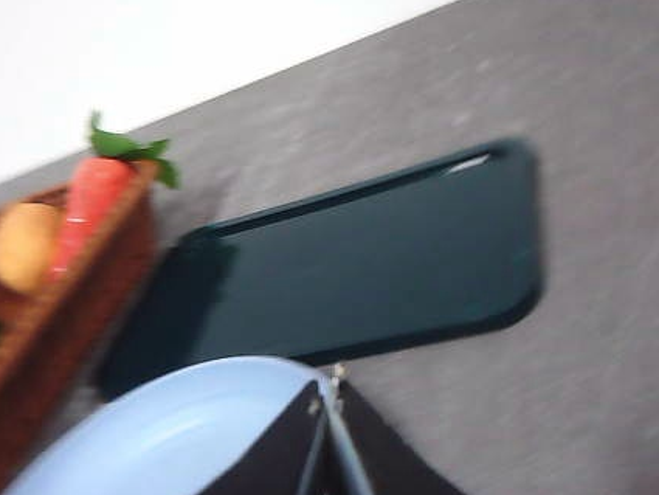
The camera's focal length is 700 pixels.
**Question:** From where this photo was taken, how far away is the spot at (x=565, y=258)? Give it in m.
**Answer:** 0.328 m

**Question:** Can you measure the blue plate at pixel (x=160, y=452) to the spot at (x=65, y=96)? Give it in m.
**Answer:** 0.611 m

**Question:** Camera-to-blue plate at pixel (x=160, y=452) range? Give it in m.
**Answer:** 0.343 m

**Question:** Depth to the spot at (x=70, y=210), please. Give it in m.
**Answer:** 0.489 m

**Question:** Which lies at a shorter distance from the camera: the spot at (x=341, y=357) or the spot at (x=65, y=96)?
**Answer:** The spot at (x=341, y=357)

**Question:** Is the spot at (x=366, y=24) or the spot at (x=631, y=398) the nearer one?
**Answer:** The spot at (x=631, y=398)

**Question:** Guess how far the spot at (x=600, y=45) is from the lens. Give it in m.
**Answer:** 0.483 m

**Question:** Compute the norm of the vector from the spot at (x=70, y=210) to the spot at (x=600, y=45). Give it in m.
**Answer:** 0.382 m

